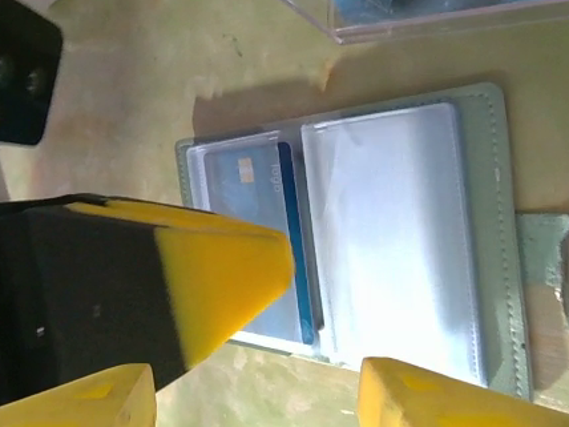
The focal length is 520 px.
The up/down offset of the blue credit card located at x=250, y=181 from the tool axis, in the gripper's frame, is 0.023 m down.
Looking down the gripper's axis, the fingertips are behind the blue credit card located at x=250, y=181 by 0.138 m.
